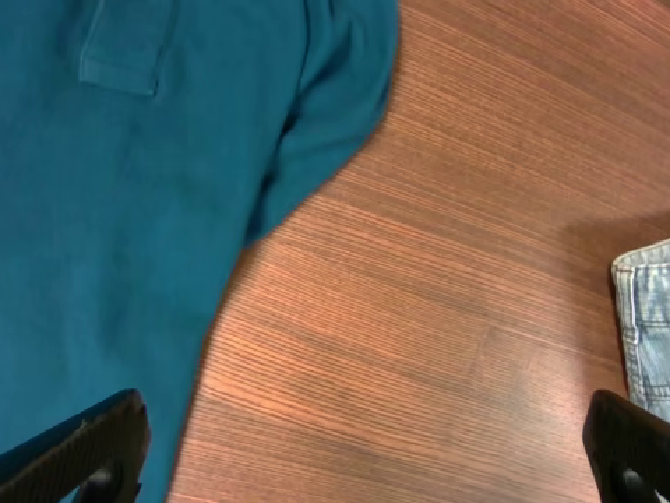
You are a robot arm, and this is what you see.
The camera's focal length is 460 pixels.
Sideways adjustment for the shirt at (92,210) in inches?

5.3 inches left

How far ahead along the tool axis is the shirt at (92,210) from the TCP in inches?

5.2 inches

